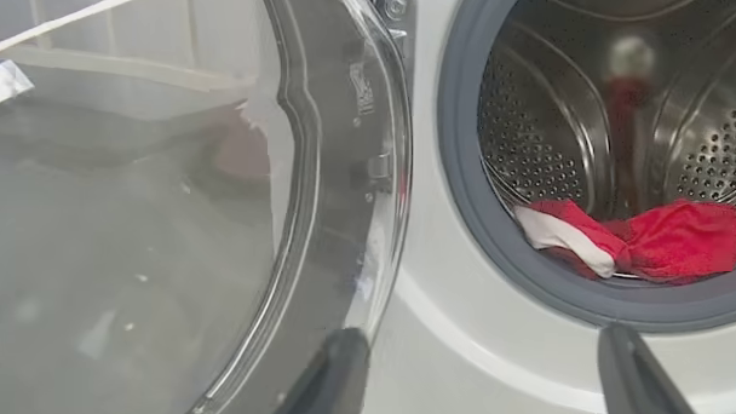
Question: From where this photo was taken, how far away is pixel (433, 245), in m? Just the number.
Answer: 0.486

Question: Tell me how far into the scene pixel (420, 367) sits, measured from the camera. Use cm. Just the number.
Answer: 51.1

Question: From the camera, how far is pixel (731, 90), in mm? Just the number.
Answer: 667

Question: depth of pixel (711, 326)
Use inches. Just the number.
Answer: 17.0

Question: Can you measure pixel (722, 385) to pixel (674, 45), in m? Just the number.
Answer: 0.423

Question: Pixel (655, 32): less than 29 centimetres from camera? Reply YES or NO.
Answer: NO

